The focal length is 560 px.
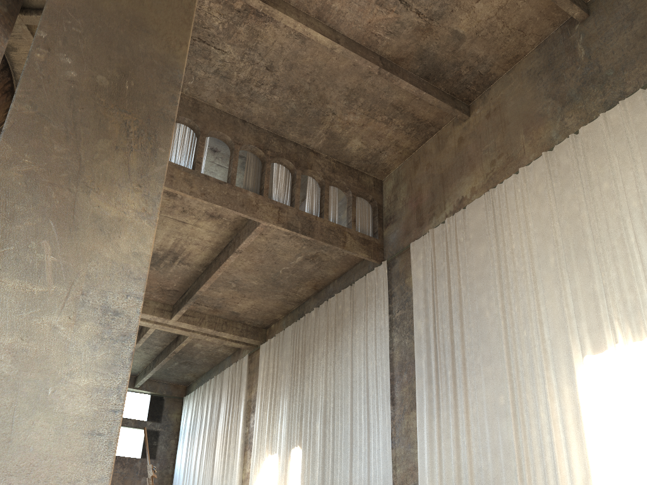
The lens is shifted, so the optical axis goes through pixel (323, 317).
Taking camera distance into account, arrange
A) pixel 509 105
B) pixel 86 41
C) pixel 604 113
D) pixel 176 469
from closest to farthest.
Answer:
1. pixel 86 41
2. pixel 604 113
3. pixel 509 105
4. pixel 176 469

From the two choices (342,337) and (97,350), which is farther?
(342,337)

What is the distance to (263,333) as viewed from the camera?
20.9m

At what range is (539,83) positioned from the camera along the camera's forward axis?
38.0 feet

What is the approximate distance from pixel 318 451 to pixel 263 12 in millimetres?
10737

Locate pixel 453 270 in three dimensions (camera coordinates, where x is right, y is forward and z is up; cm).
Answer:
(287, 1220, 103)

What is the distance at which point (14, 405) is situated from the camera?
3.20 metres

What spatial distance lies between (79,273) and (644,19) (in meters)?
10.6

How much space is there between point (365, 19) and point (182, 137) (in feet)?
16.4

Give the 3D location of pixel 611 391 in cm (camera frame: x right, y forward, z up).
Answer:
(437, 841, -112)

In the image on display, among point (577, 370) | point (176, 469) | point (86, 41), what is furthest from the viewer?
point (176, 469)

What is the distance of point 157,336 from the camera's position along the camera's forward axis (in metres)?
22.0

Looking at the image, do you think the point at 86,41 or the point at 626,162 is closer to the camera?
the point at 86,41

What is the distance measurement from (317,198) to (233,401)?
989 cm

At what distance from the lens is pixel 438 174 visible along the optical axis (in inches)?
546

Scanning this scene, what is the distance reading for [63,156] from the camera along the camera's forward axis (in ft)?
12.7

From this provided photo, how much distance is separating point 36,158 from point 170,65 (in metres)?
1.50

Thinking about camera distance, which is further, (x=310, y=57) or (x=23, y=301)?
(x=310, y=57)

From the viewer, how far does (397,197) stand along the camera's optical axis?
50.1 feet

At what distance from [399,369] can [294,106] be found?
22.7 feet

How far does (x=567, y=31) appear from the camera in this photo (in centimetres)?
1124

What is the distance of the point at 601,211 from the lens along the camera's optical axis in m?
9.36

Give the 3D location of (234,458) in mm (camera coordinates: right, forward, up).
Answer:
(-3256, 20366, -5183)
